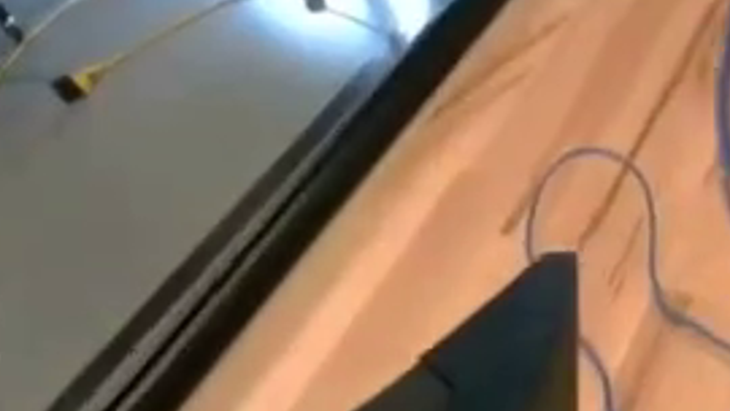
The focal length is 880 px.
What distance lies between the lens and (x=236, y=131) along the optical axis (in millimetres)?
2290

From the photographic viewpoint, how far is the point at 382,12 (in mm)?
2509

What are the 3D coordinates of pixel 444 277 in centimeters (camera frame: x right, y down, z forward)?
(3.8, 3.4, 41.7)

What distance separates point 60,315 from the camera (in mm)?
1984

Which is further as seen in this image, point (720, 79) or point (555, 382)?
point (720, 79)

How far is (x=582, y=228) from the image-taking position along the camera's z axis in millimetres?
403

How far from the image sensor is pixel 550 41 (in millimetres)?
530

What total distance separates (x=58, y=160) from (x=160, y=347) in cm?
219.3

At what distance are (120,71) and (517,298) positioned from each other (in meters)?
2.816

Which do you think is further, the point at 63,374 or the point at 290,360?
the point at 63,374

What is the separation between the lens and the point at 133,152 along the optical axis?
238.7cm

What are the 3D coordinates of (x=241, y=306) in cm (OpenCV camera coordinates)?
(-5.6, 4.8, 44.7)

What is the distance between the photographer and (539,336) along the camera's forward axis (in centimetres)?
8.0

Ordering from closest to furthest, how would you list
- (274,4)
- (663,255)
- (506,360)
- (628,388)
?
1. (506,360)
2. (628,388)
3. (663,255)
4. (274,4)

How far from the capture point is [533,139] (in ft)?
1.530

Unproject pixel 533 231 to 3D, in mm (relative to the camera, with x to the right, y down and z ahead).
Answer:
(81, 13, 414)

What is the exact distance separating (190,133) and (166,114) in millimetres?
159

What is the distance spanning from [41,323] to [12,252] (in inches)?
12.38

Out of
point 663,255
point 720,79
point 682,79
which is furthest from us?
point 682,79

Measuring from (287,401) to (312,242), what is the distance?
0.099 metres

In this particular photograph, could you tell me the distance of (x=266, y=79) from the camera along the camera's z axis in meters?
2.445

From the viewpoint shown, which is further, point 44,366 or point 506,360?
point 44,366

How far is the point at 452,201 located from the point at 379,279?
57mm
